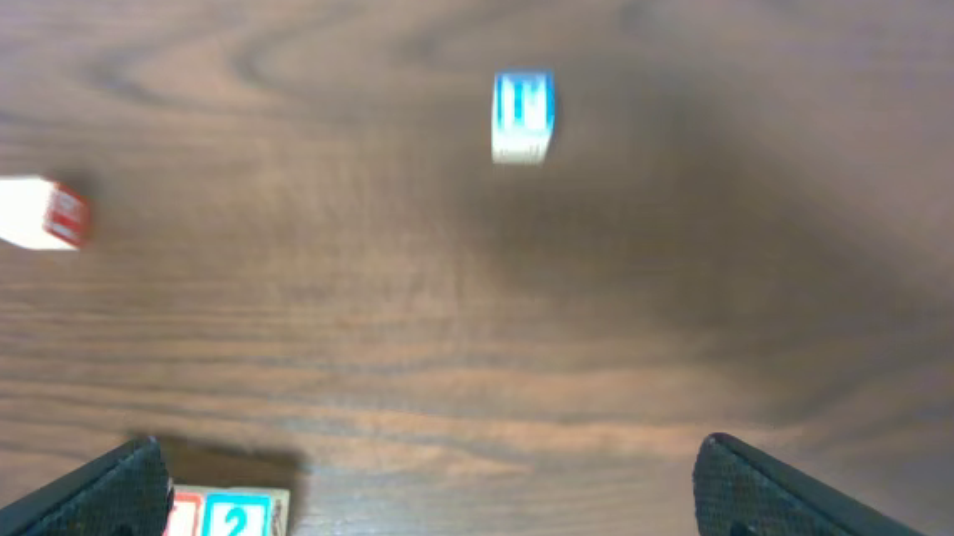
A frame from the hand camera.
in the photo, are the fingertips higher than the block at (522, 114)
No.

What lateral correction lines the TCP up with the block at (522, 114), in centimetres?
Around 5.0 cm right.

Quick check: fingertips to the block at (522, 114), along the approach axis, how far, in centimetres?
I'd say 22.2 cm.

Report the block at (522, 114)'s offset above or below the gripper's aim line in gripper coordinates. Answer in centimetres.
You'd move 3.2 cm up.

